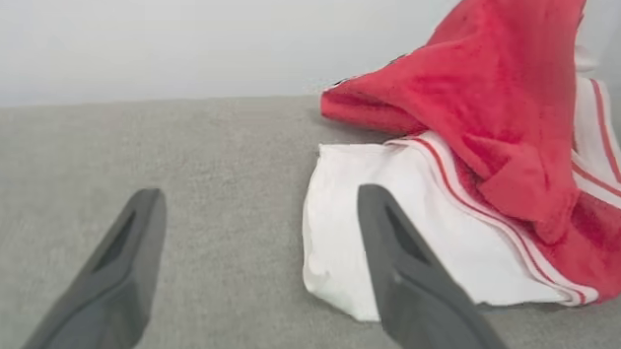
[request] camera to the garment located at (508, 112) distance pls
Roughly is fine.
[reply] roughly 28 centimeters
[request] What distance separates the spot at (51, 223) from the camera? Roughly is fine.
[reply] roughly 25 centimeters
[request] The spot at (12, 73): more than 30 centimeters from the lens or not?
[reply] yes
